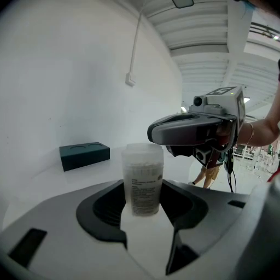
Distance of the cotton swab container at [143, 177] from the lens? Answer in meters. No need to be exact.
0.07 m
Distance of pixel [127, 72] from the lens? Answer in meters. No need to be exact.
0.57 m
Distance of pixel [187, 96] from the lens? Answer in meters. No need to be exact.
2.99 m
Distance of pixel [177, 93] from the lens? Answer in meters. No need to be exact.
1.68 m
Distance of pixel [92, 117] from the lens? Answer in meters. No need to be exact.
0.46 m
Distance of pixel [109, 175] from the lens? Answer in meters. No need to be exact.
0.31 m
